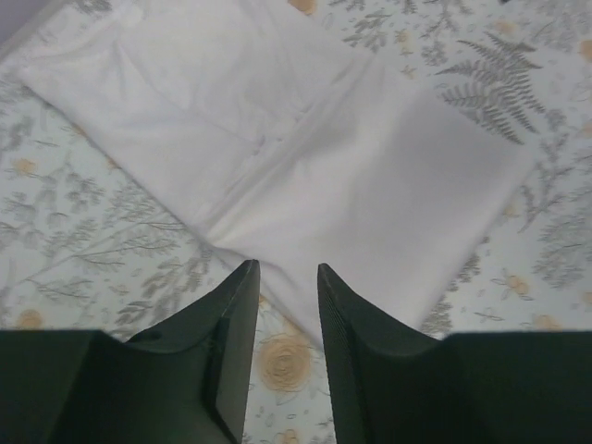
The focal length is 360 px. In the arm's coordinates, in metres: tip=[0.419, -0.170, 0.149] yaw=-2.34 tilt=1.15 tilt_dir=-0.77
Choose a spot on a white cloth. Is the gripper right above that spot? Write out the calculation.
White cloth: at (289, 145)
Going straight down, the gripper lands at: (289, 295)
Gap right in the image: about -0.001 m
Gap up in the image: about 0.123 m
Image right, in the arm's axes = (cos(yaw), sin(yaw)) = (cos(-2.34), sin(-2.34)) = (-0.696, -0.718)
Image up, in the arm's axes = (-sin(yaw), cos(yaw)) = (0.718, -0.696)
Move = gap right * image right + gap up * image up = -0.001 * (-0.696, -0.718) + 0.123 * (0.718, -0.696) = (0.089, -0.085) m
Target = tip + move = (0.419, -0.170) + (0.089, -0.085) = (0.508, -0.255) m
Distance to move = sqrt(0.089^2 + (-0.085)^2) = 0.123 m
Lined up (within 0.02 m)? 0.123 >= 0.02, so no
